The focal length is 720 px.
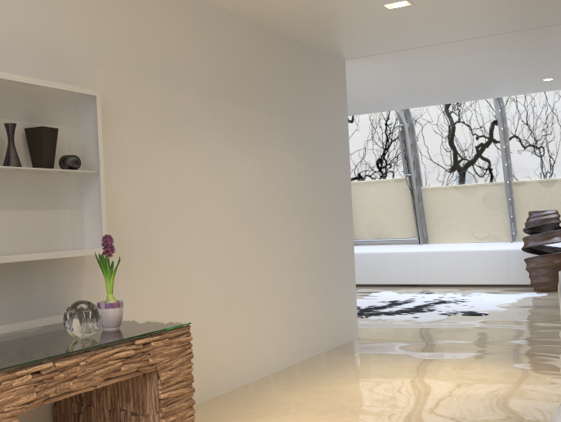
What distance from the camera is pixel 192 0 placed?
5.22 m

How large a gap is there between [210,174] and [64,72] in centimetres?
151

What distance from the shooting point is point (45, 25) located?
3974mm

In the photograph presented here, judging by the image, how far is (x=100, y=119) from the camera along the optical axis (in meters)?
4.08

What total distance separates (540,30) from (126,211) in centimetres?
441

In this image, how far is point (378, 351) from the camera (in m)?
6.76

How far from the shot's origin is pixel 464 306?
9.67m

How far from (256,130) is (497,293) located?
6.57 m

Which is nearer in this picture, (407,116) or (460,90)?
(460,90)

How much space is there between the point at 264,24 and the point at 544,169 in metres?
7.26

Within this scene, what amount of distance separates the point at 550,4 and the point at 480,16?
0.56 metres

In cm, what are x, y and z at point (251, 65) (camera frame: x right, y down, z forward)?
(-24, -118, 591)

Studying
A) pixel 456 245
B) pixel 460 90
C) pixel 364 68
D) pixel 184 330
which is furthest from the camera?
pixel 456 245

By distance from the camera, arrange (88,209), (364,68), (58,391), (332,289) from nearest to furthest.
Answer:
(58,391) < (88,209) < (332,289) < (364,68)

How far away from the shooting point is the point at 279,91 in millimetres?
6313

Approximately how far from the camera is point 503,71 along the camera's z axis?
8.68 meters

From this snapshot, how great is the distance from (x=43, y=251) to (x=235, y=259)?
2.09m

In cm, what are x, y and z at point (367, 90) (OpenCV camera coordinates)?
(114, -157, 948)

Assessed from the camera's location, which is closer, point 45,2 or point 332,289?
point 45,2

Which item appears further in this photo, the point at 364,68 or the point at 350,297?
the point at 364,68

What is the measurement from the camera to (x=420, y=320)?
8507mm

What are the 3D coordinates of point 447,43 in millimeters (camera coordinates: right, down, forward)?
(1629, -1625, 7114)

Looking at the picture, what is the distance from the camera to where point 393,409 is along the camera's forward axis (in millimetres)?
4699
